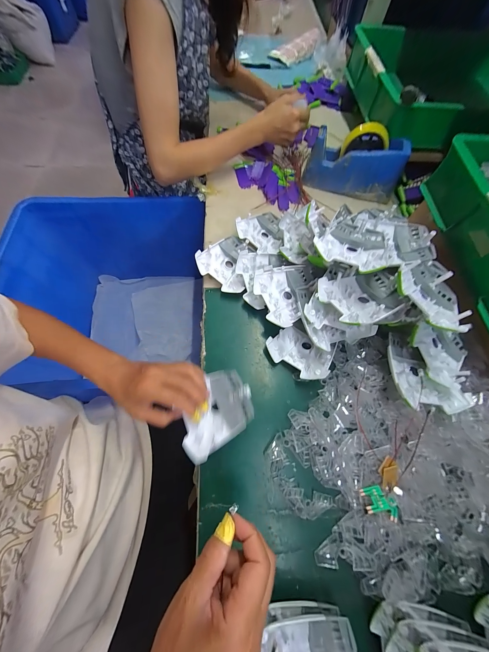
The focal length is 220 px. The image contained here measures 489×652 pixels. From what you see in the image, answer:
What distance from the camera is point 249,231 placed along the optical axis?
0.443m

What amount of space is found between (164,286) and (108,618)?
80.2 cm

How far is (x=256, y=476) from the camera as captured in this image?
1.008ft

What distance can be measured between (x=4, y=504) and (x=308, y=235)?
0.517m

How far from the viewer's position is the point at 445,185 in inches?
14.48

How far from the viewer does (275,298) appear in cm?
37.2

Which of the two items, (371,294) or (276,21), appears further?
(276,21)

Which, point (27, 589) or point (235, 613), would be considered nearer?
point (235, 613)

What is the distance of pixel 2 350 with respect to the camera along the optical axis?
0.273m

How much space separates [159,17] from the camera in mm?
345

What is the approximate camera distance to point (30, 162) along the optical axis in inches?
64.59

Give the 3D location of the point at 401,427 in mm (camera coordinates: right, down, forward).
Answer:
(218, 140, 306)

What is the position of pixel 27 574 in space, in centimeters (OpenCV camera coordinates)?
(-21.3, 24.3, 21.6)

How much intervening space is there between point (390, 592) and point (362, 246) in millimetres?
427

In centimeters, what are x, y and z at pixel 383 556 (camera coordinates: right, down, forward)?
(17.1, 28.4, 27.3)

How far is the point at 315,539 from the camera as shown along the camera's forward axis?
28.3cm

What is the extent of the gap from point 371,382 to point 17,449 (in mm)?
422

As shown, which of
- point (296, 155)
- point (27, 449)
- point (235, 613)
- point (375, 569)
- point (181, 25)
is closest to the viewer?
point (235, 613)

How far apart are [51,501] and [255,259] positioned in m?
0.434

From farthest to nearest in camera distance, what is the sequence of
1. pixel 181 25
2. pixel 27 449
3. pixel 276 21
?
pixel 276 21
pixel 181 25
pixel 27 449

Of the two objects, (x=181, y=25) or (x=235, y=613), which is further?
(x=181, y=25)

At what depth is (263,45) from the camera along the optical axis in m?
0.792

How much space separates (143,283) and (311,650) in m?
0.934
